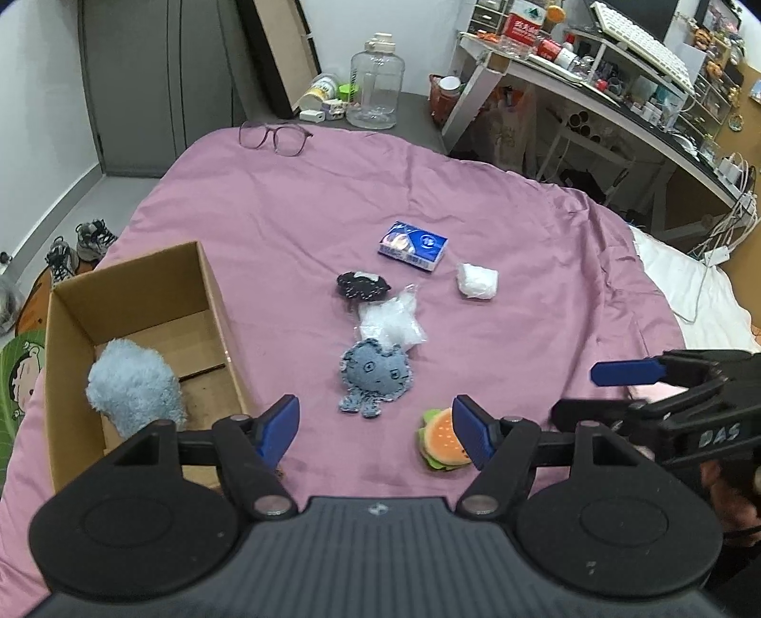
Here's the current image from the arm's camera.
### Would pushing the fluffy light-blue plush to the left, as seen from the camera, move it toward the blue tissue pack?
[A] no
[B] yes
A

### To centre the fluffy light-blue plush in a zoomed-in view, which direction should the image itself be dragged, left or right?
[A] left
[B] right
B

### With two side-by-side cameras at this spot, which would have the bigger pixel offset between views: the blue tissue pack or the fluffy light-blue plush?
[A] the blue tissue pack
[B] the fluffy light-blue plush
B

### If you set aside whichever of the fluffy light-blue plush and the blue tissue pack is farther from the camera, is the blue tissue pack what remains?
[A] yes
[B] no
B

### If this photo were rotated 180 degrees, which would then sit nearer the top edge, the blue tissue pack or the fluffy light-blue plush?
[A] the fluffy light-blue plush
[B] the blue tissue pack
A

